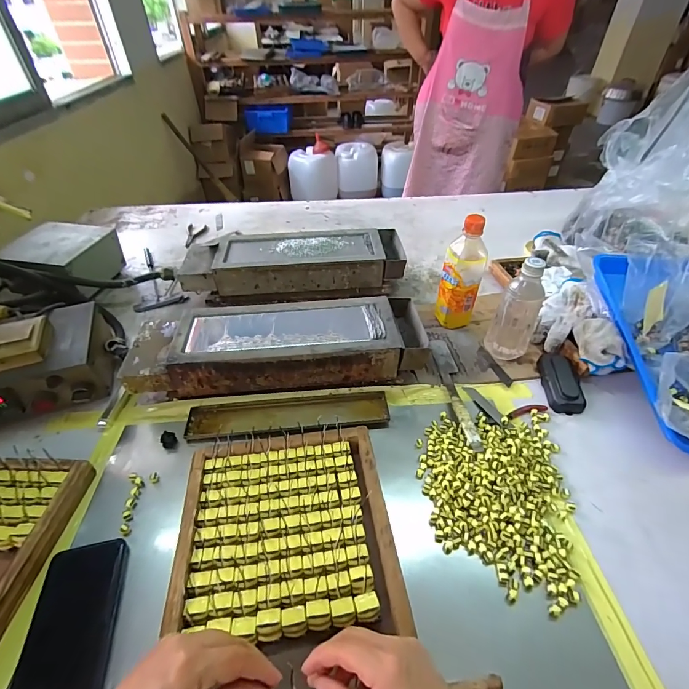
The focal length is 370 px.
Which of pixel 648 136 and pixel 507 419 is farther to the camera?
pixel 648 136

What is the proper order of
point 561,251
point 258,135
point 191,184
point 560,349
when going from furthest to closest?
point 258,135, point 191,184, point 561,251, point 560,349

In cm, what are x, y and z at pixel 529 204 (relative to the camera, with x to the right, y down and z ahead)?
(57.7, -43.5, 115.7)

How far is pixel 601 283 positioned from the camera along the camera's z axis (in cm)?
61.0

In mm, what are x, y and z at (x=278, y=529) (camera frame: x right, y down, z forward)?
(-74, 209, 421)

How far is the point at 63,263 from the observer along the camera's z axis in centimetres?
73.1

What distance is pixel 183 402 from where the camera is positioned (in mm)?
589

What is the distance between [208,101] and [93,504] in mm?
2630

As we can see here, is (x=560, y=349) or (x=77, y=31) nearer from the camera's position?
(x=560, y=349)

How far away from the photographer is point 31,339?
0.52 m

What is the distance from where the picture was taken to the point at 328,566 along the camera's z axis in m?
0.39

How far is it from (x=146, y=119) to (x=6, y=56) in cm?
66.7

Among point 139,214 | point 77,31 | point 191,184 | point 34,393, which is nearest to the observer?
point 34,393

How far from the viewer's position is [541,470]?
486mm

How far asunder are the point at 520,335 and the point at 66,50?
7.170 ft

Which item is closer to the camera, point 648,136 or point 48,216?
point 648,136

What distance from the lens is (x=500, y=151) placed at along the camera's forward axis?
4.671 feet

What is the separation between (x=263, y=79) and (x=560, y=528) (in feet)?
9.38

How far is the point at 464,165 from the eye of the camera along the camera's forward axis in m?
1.46

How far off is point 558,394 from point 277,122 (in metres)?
2.62

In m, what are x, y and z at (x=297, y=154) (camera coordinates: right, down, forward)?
(-0.323, -1.308, 2.554)

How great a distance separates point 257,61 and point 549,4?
178.8 cm

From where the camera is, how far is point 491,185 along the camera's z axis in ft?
4.84
